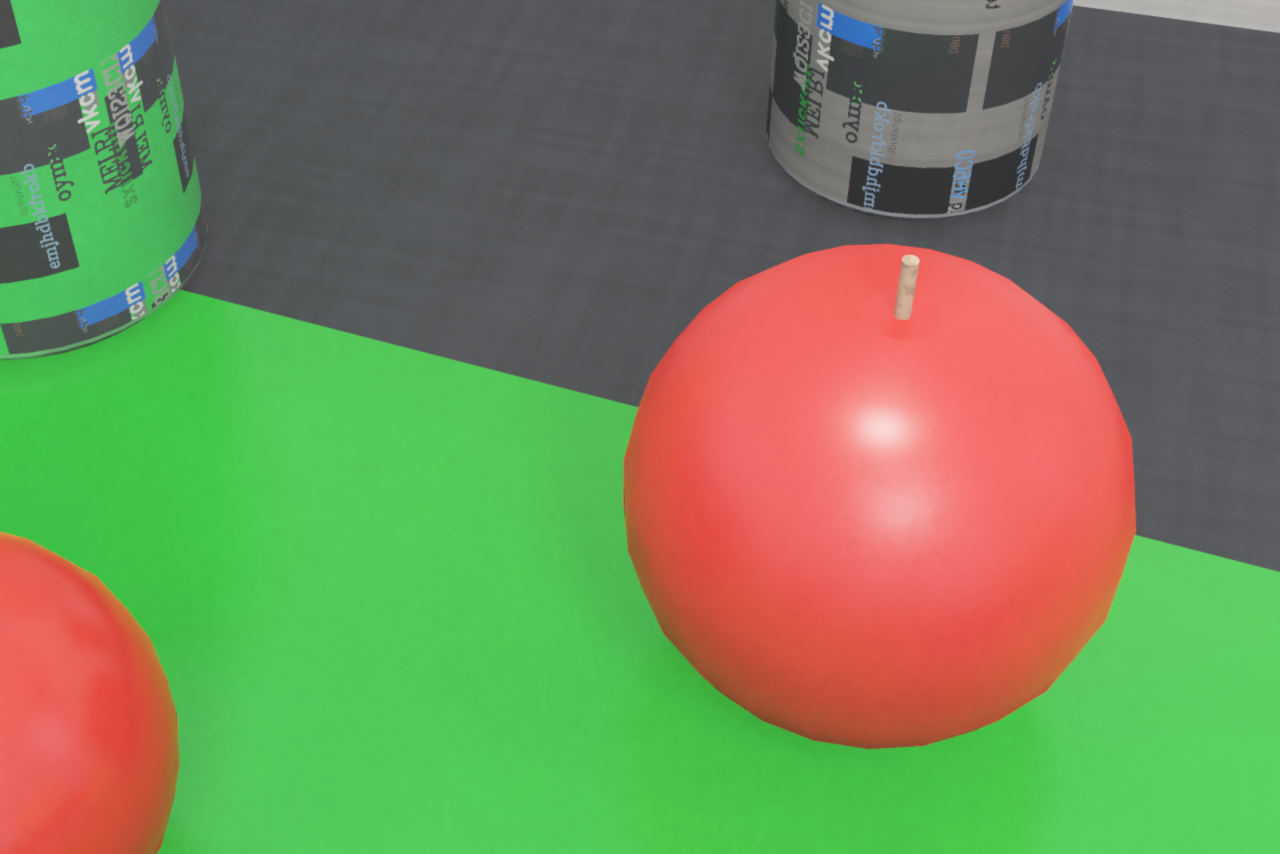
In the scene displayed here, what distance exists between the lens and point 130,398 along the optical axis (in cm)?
35.4

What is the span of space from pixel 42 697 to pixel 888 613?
11.5cm

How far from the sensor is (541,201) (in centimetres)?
40.6

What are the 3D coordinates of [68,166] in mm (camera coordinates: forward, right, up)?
(333, -109, 50)

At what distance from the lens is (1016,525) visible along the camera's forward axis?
247 mm

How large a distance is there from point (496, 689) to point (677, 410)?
68mm

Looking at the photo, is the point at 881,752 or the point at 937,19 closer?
the point at 881,752

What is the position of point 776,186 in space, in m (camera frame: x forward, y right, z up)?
(0.412, 0.032, 0.057)

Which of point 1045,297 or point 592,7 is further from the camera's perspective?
point 592,7

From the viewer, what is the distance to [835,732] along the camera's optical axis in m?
0.27

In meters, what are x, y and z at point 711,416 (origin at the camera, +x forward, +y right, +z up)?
(0.258, 0.011, 0.002)

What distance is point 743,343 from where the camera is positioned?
0.26 meters

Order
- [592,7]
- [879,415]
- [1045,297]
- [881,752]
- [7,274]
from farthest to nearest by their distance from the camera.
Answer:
[592,7], [1045,297], [7,274], [881,752], [879,415]

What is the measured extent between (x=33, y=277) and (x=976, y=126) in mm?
200

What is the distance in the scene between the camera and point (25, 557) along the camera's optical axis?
246mm

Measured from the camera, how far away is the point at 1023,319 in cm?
26.4

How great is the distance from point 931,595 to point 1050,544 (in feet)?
0.06

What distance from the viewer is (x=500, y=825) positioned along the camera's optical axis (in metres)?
0.28

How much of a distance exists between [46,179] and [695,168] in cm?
15.3

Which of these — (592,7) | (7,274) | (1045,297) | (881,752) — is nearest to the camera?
(881,752)

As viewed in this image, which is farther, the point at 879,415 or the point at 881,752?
the point at 881,752

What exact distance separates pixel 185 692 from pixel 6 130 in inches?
4.31

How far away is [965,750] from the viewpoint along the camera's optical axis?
294 mm
